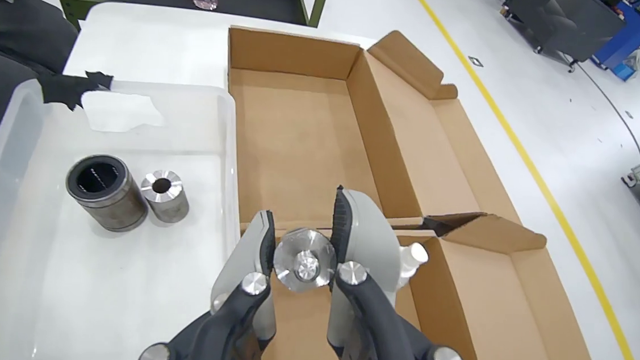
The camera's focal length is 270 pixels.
How long is the small silver cylinder, measured along its longest visible side?
1. 106 mm
2. 187 mm
3. 60 mm
Answer:
3
i need the depth for the dark sleeve
1. 373 mm
2. 152 mm
3. 238 mm
4. 584 mm
Answer:
3
Can you measure the dark sleeve at x=104, y=194 to the small silver cylinder at x=164, y=197?
1. 50 mm
2. 24 mm
3. 211 mm
4. 103 mm
Answer:
1
